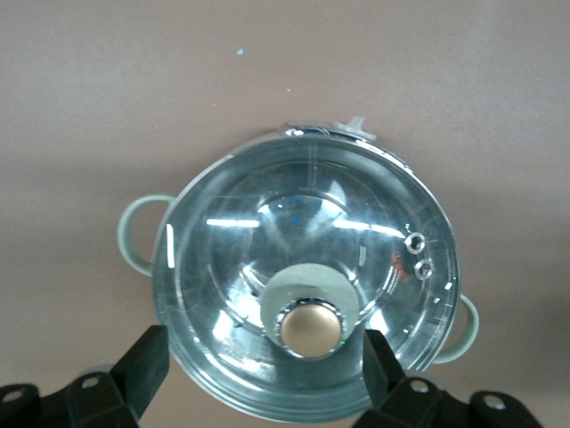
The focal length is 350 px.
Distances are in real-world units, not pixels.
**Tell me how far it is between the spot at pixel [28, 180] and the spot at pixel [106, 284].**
5.8 inches

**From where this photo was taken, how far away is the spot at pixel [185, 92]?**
14.4 inches or so.

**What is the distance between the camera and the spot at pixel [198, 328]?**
Looks like 11.6 inches.

